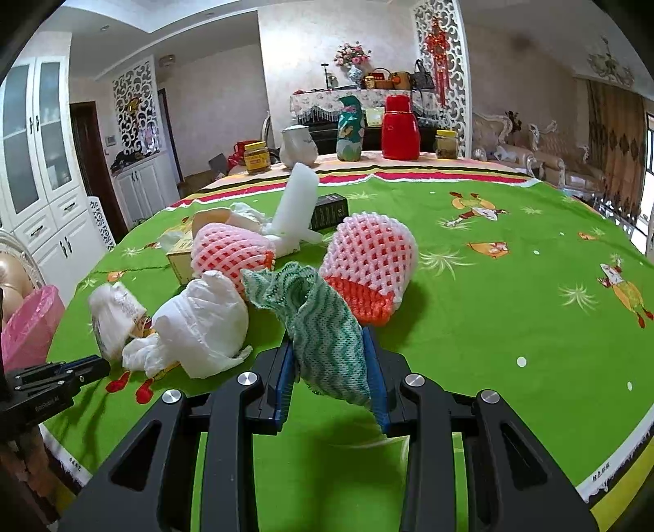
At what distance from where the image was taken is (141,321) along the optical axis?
20.9cm

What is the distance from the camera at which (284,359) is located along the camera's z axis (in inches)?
3.63

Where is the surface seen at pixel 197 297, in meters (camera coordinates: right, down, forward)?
(-0.095, 0.019, 0.163)

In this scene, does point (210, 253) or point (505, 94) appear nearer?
point (210, 253)

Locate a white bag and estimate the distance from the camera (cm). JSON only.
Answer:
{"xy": [204, 323], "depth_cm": 15.8}

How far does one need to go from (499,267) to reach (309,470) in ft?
0.934

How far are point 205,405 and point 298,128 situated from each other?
2.699 ft

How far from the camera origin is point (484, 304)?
0.694 feet

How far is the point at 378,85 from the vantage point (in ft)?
6.781

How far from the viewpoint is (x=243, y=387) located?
7.2cm

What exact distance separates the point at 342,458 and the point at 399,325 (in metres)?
0.120

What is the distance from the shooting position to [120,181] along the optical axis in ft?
7.727

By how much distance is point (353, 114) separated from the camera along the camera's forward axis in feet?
2.375

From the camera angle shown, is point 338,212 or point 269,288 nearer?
point 269,288

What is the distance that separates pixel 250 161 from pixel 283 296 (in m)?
0.825

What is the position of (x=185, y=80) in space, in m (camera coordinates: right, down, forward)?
(-2.301, -3.040, 2.667)

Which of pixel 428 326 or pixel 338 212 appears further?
pixel 338 212

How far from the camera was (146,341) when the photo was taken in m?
0.175

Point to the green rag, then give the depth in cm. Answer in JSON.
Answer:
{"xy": [322, 323], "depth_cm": 10.7}
